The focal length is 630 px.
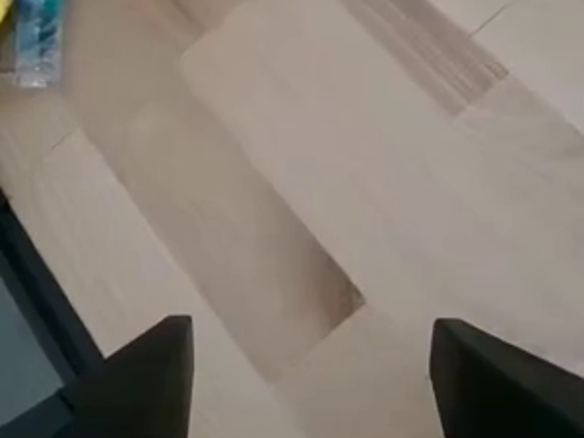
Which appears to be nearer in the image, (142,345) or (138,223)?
(142,345)

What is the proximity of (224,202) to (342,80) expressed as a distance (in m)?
0.07

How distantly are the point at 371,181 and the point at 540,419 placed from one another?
164 mm

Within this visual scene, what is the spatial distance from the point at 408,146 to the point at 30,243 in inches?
6.24

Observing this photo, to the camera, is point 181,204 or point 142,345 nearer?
point 142,345

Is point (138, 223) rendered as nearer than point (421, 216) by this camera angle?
No

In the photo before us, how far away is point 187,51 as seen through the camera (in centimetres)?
26.6

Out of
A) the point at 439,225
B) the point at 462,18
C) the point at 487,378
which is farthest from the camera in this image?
the point at 462,18

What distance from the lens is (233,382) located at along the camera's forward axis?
8.78 inches

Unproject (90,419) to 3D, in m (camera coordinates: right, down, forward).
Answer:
(-0.022, 0.022, 0.066)

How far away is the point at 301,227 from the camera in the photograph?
0.23 meters

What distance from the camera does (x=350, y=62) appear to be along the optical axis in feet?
0.82

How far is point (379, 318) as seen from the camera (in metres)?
0.22

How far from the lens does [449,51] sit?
24.2 centimetres

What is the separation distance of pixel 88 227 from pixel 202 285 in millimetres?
57

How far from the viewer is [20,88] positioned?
27.8 centimetres

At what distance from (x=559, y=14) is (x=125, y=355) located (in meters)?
0.21

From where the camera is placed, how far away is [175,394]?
0.286ft

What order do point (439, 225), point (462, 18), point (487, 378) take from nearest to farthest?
1. point (487, 378)
2. point (439, 225)
3. point (462, 18)

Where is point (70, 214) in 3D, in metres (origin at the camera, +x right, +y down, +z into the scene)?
(-0.092, -0.002, 0.256)

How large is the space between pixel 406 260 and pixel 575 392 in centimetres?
14.5

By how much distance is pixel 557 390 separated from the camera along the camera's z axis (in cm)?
7.8

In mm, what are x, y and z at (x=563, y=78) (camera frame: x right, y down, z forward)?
(96, -50, 230)
